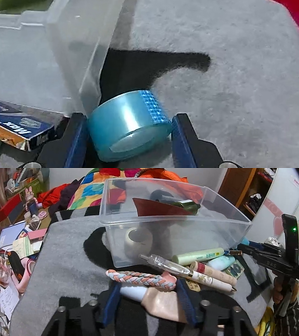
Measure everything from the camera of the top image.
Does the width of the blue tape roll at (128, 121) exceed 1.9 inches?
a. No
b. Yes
a
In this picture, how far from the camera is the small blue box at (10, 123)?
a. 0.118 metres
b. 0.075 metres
a
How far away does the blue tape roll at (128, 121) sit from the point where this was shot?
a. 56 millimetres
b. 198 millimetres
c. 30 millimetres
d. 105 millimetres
d
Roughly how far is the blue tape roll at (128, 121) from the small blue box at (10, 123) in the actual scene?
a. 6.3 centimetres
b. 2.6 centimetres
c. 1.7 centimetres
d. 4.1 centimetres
a
